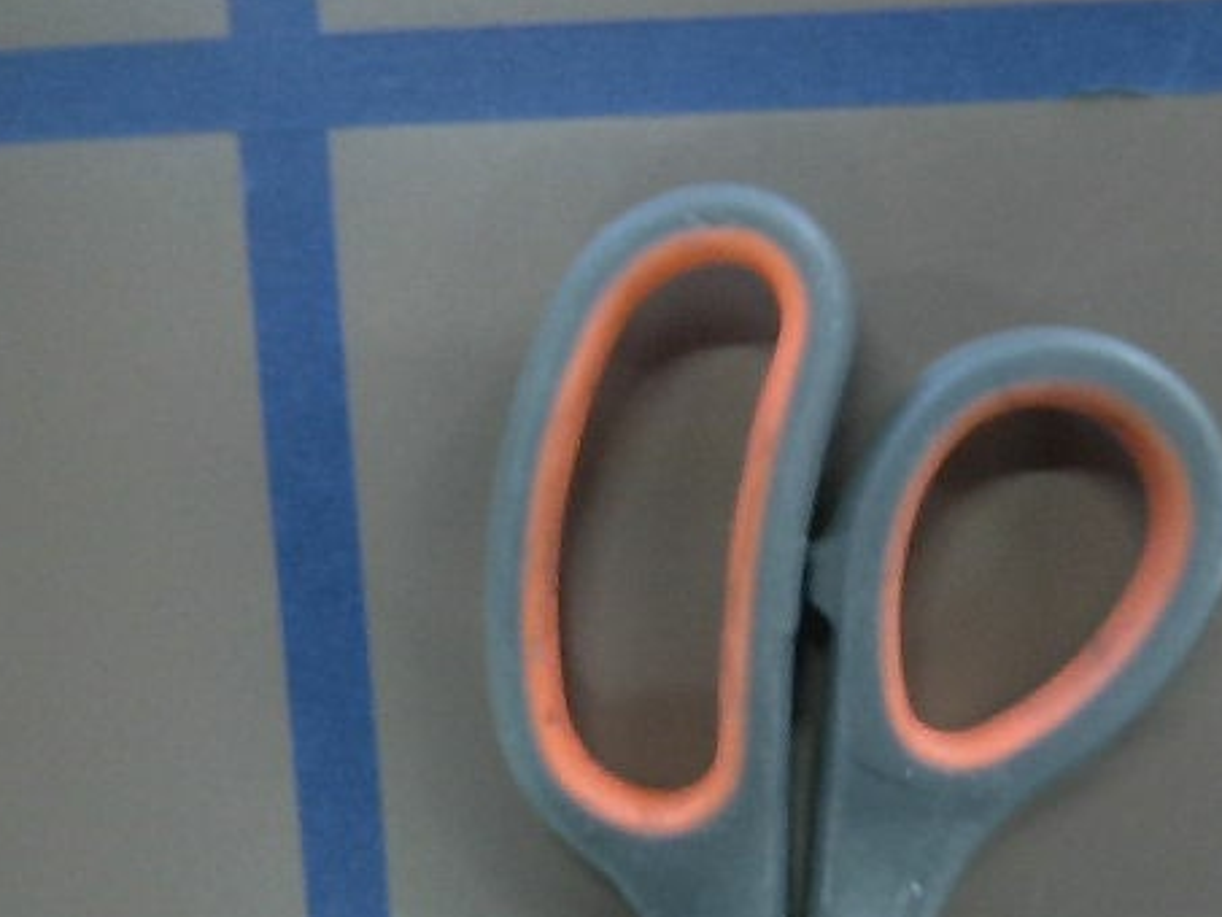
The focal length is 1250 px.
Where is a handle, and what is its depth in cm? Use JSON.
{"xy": [694, 850], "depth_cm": 13.6}
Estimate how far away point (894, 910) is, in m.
0.138
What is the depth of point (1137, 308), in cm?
14.0
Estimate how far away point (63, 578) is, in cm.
14.7
